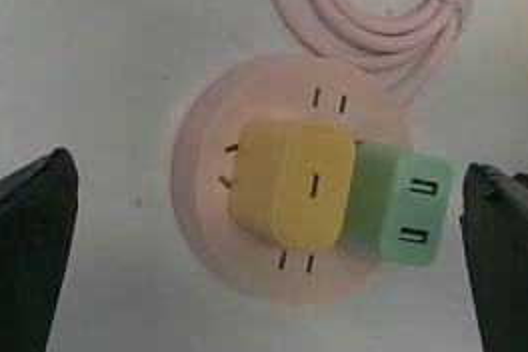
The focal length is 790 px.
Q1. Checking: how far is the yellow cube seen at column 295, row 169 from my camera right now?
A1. 265 mm

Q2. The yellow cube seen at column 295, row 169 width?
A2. 44 mm

